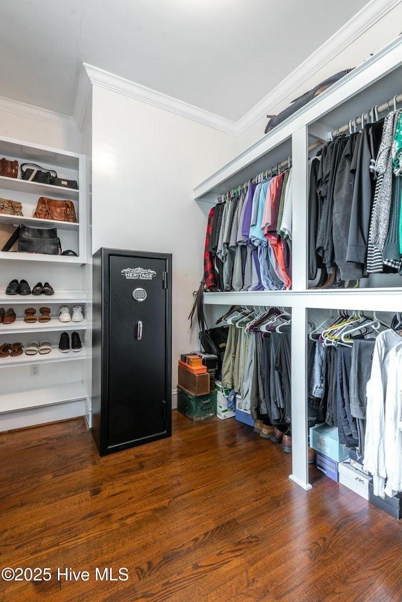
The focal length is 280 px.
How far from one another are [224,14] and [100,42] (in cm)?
97

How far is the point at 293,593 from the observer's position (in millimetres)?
1085

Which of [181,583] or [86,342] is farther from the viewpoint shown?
[86,342]

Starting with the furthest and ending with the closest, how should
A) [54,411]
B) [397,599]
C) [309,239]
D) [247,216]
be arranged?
[54,411], [247,216], [309,239], [397,599]

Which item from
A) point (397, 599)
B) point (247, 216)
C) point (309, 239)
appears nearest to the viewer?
point (397, 599)

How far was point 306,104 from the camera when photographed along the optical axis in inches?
63.8

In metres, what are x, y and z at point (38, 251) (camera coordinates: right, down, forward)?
(-1.48, -0.45, 2.59)

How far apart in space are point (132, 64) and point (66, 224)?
4.90 ft

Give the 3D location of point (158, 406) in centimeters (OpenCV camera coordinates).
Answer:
(-33, 83, 224)

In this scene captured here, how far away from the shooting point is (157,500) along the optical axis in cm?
158

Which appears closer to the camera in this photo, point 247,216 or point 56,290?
point 247,216

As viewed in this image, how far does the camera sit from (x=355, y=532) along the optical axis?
1355 millimetres

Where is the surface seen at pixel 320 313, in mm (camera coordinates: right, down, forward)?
(957, 99, 2287)

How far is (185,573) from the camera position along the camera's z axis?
117 centimetres

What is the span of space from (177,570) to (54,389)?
203cm

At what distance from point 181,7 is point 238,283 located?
1959mm

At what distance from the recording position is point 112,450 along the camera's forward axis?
6.75 feet

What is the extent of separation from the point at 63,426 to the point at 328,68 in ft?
12.4

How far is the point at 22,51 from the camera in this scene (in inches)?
89.4

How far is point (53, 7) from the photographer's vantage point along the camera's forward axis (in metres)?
1.92

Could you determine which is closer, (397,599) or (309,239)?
(397,599)

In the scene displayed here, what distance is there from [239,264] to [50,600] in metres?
2.17

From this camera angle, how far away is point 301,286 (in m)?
1.71
